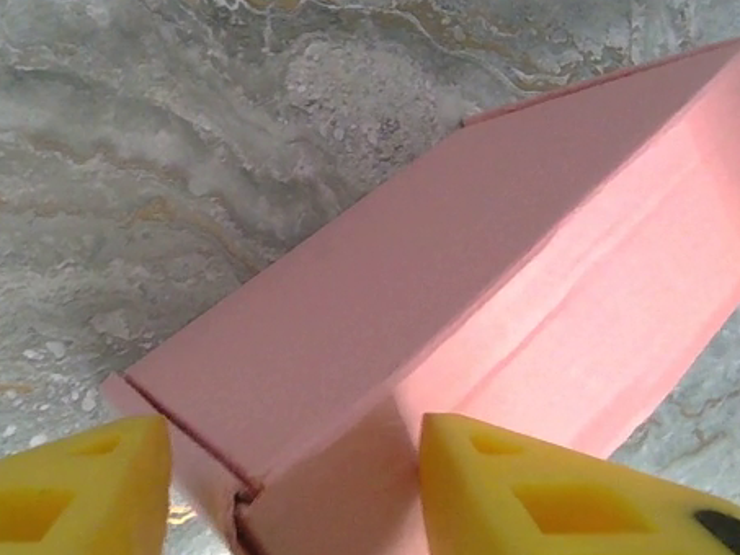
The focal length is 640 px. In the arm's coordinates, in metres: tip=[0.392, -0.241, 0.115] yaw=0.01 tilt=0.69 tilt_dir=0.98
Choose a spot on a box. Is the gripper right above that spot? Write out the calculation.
Box: at (472, 276)
Going straight down, the gripper lands at: (293, 452)
Gap right in the image ~ 0.034 m
Gap up in the image ~ 0.026 m
Image right, in the arm's axes = (cos(yaw), sin(yaw)) = (cos(0.01), sin(0.01)) = (1.000, 0.010)
Image up, in the arm's axes = (-sin(yaw), cos(yaw)) = (-0.010, 1.000)
Move = gap right * image right + gap up * image up = 0.034 * (1.000, 0.010) + 0.026 * (-0.010, 1.000) = (0.034, 0.026) m
New position = tip + move = (0.392, -0.241) + (0.034, 0.026) = (0.426, -0.215) m
Distance to move = sqrt(0.034**2 + 0.026**2) = 0.043 m
Lined up (within 0.02 m)? 0.043 >= 0.02, so no
